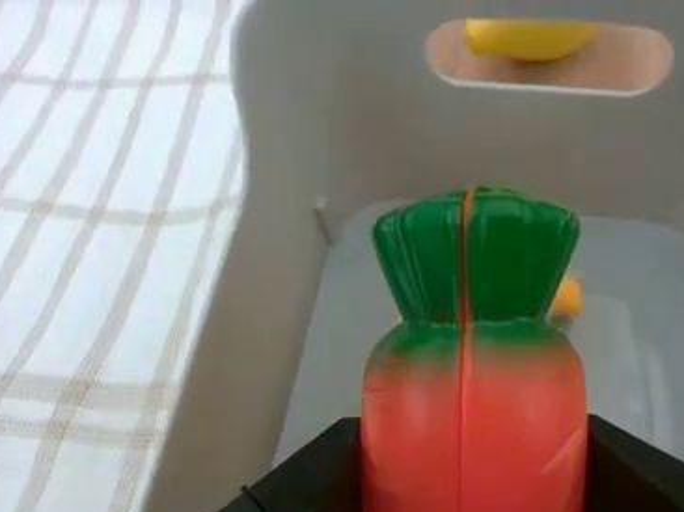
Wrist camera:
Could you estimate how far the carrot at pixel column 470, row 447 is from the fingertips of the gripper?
0.016m.
